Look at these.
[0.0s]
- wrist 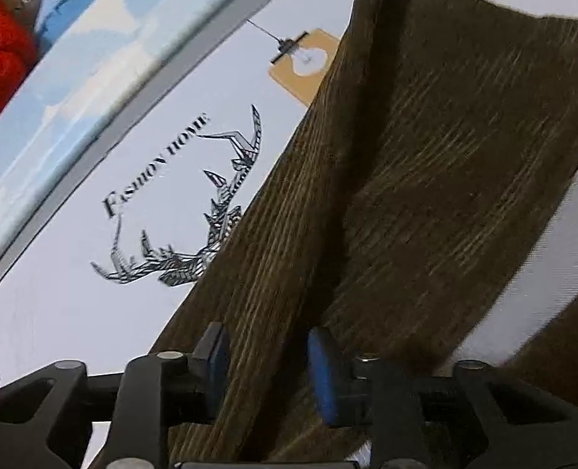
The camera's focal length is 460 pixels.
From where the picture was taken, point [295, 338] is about 24 centimeters away.
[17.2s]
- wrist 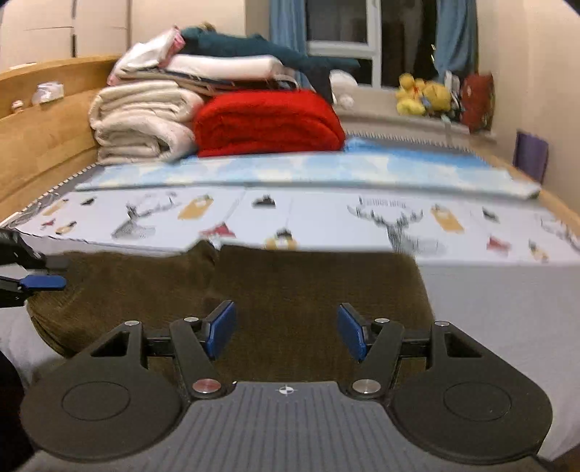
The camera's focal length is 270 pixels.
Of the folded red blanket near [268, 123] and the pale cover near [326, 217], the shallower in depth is the pale cover.
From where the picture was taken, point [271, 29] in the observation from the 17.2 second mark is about 154 centimeters away.
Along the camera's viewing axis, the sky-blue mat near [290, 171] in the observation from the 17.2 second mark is 82 centimeters out.
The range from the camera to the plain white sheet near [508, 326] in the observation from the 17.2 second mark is 29 centimeters.
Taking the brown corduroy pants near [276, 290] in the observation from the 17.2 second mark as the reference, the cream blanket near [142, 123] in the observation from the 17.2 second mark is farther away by 58 centimeters.
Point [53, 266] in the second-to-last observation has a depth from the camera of 40 centimeters.
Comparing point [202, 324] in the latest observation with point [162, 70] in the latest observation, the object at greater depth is point [162, 70] in the latest observation.
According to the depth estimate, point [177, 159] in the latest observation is 100 centimeters from the camera.
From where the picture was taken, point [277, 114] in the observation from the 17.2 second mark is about 87 centimeters away.
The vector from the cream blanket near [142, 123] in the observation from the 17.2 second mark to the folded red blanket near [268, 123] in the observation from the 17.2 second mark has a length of 53 centimeters.
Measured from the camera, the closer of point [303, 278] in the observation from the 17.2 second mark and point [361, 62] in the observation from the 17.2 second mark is point [303, 278] in the observation from the 17.2 second mark.
